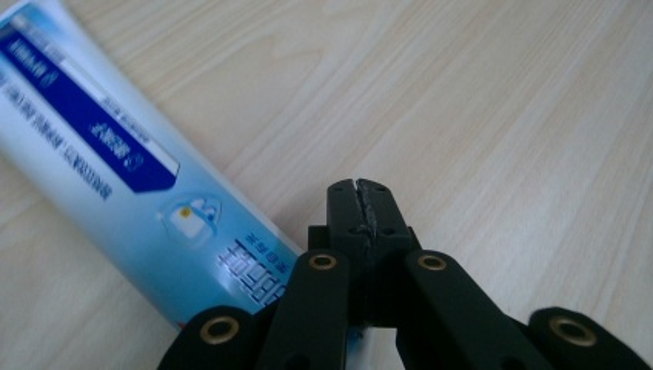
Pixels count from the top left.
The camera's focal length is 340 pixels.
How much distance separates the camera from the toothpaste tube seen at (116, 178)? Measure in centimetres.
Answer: Approx. 10.8 centimetres
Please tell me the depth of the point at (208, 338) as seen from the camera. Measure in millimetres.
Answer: Approx. 54 millimetres
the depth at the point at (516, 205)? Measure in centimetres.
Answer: Approx. 13.9 centimetres
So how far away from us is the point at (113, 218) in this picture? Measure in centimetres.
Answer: Approx. 10.7 centimetres
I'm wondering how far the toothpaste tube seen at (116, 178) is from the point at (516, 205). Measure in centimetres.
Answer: Approx. 15.2 centimetres
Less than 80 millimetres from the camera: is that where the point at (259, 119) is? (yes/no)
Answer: No
